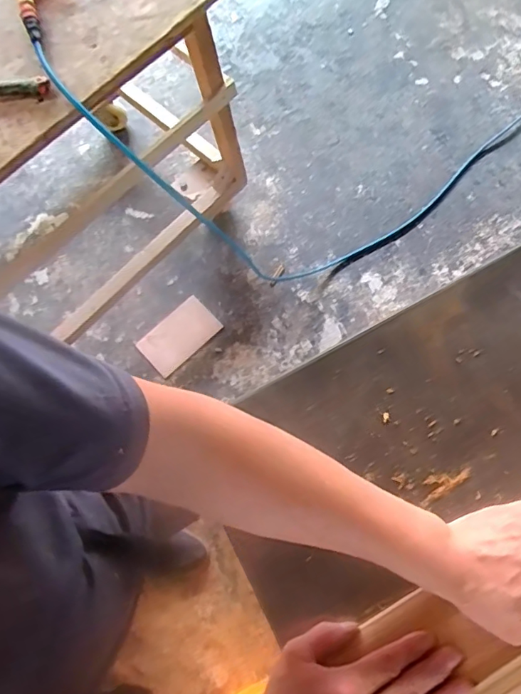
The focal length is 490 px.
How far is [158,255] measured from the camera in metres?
1.437

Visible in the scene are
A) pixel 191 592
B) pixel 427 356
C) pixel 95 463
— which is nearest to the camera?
pixel 95 463

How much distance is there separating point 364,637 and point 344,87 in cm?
177.9

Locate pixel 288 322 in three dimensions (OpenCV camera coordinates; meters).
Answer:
(0.095, -0.076, 1.513)

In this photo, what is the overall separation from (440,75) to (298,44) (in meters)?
0.541

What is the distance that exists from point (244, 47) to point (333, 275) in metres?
1.009

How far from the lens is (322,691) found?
37.2 cm

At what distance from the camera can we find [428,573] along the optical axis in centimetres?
38.5

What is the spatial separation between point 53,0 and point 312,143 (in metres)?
0.948

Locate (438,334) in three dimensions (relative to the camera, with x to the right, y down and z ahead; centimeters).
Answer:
(19.0, -1.4, 50.1)

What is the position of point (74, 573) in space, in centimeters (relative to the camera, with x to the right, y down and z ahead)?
(-15.0, 18.6, 43.1)

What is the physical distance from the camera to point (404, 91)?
66.51 inches

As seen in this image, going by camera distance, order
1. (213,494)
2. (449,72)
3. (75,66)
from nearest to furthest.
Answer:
(213,494)
(75,66)
(449,72)

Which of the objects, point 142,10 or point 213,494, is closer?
point 213,494

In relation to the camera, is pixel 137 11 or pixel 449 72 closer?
pixel 137 11

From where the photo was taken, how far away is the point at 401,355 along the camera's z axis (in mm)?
501

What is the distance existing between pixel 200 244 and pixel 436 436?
50.06 inches

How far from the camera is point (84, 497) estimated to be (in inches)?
19.65

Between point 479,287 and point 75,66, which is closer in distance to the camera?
point 479,287

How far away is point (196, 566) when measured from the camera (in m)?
1.329

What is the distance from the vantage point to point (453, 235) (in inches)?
59.27

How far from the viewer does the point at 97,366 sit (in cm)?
32.1

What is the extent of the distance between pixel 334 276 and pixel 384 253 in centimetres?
18.1
